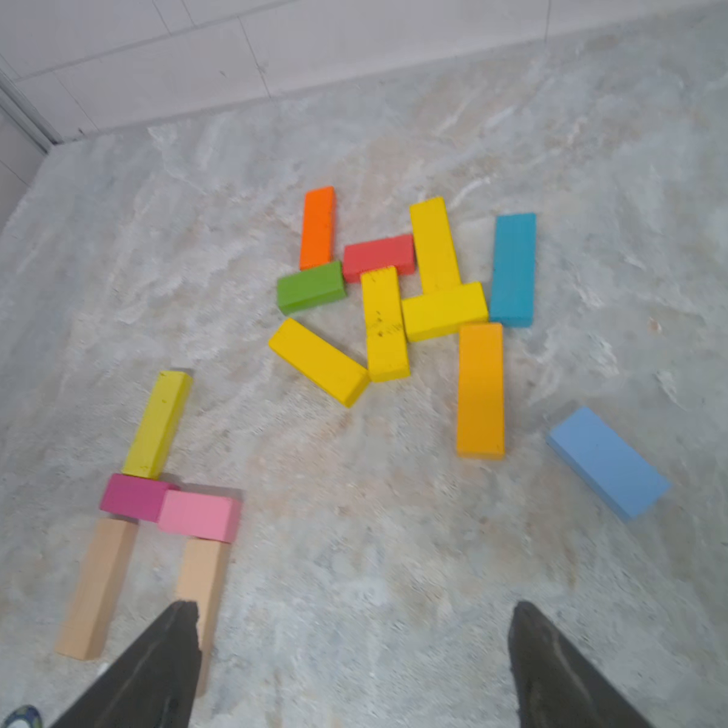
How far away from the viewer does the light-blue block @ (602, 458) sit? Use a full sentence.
Relative to the camera, the light-blue block @ (602, 458) sits at a depth of 243 mm.
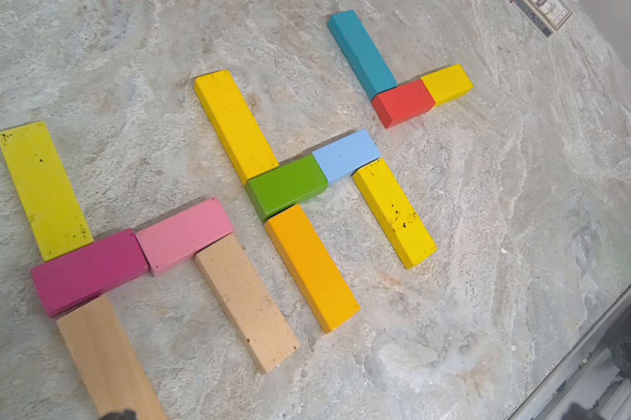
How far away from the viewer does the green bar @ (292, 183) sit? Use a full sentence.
Relative to the camera, the green bar @ (292, 183) sits at a depth of 354 mm.
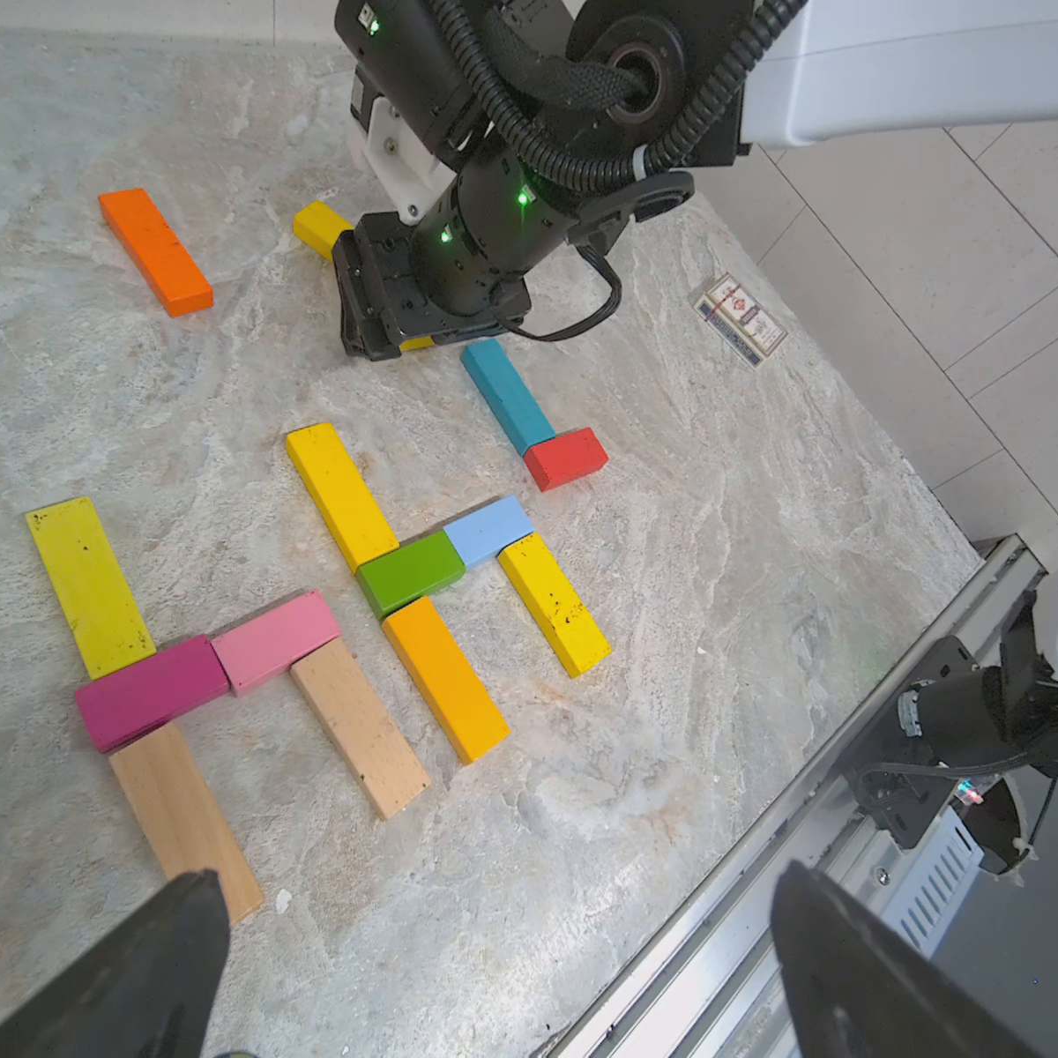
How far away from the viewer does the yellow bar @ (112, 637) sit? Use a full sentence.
Relative to the camera, the yellow bar @ (112, 637) sits at a depth of 283 mm.
